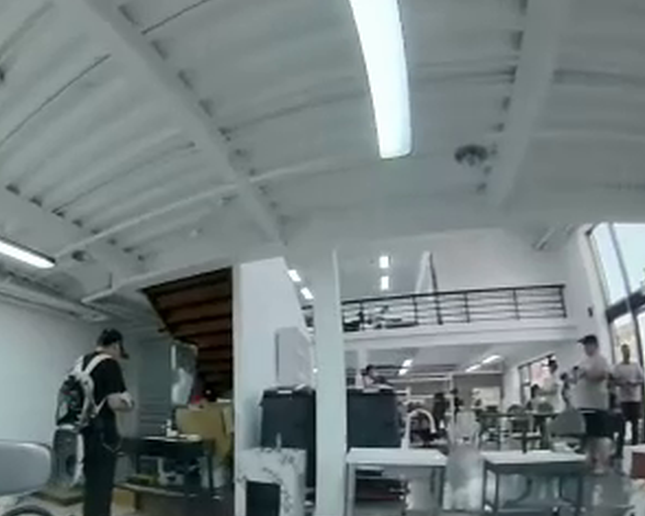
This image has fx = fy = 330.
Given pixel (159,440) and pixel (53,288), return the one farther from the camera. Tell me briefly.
Pixel (53,288) is the farther one.
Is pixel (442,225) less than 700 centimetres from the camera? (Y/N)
Y.
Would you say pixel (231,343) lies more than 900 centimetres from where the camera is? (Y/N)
N.
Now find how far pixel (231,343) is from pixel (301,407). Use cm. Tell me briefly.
Around 180 centimetres, point to point.
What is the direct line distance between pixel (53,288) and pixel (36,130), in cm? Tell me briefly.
About 280 centimetres.
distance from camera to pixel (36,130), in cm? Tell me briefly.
About 167 centimetres.
